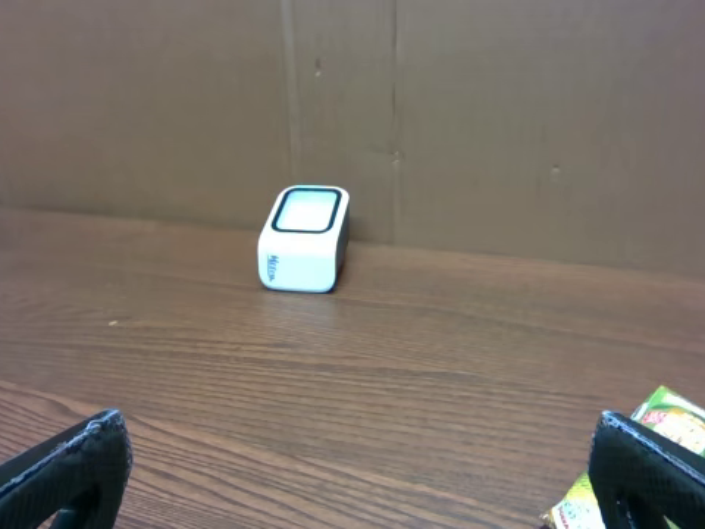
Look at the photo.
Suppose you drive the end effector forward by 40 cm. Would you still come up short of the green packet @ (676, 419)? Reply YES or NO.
NO

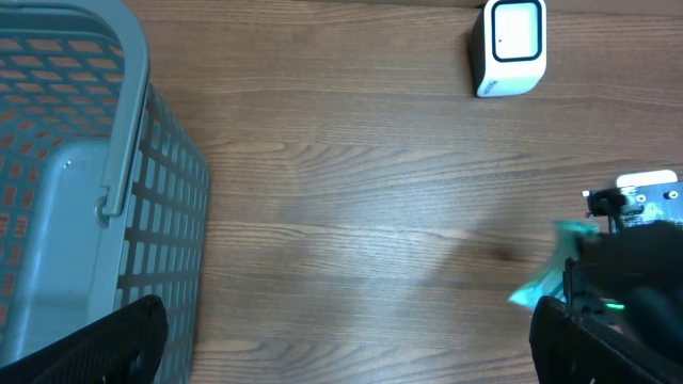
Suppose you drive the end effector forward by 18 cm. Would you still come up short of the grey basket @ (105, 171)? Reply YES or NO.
NO

